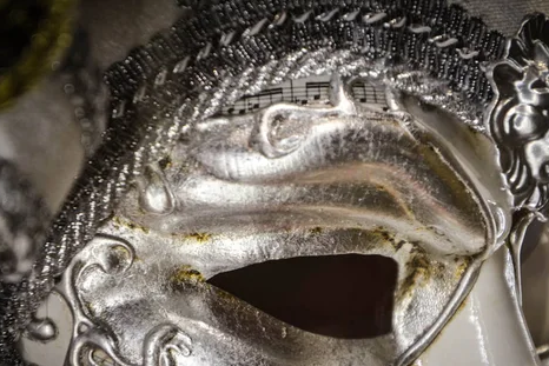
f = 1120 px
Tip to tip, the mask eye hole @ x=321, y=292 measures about 4 cm.
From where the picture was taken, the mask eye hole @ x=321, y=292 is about 23 cm away.
